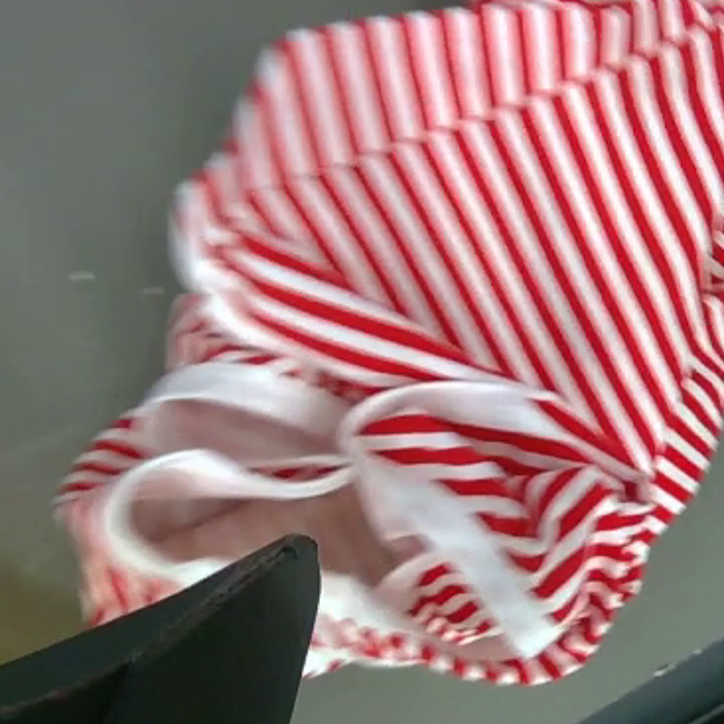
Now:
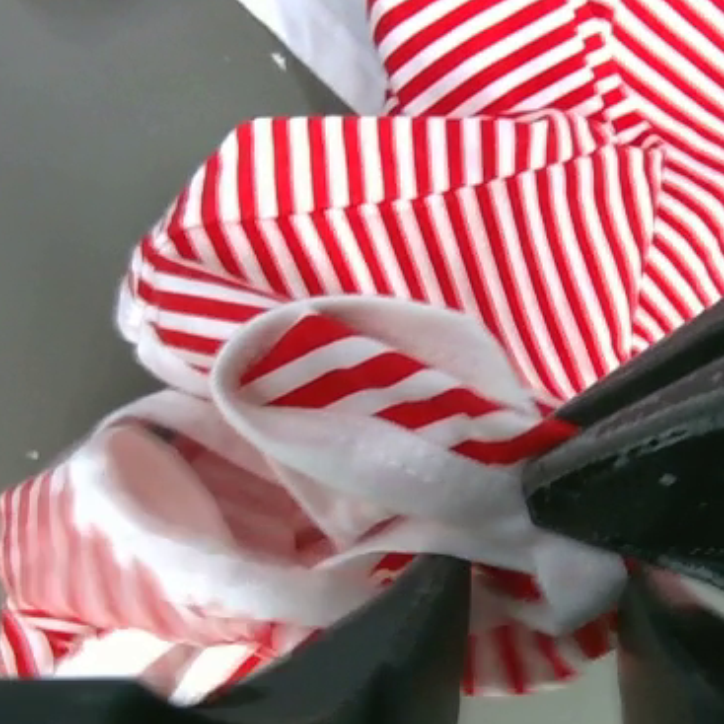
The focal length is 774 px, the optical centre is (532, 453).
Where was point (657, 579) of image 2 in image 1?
moved
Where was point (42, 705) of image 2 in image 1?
on the gripper
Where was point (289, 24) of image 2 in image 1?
out of view
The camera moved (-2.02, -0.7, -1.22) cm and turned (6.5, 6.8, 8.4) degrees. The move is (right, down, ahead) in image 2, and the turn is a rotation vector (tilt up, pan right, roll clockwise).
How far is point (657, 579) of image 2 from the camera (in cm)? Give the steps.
In image 1: it moved, so can't triangulate
Depth by eye ~ 11.3 cm
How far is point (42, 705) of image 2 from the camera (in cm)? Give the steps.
In image 1: it moves with the camera, so can't triangulate
Depth by eye ~ 3.4 cm
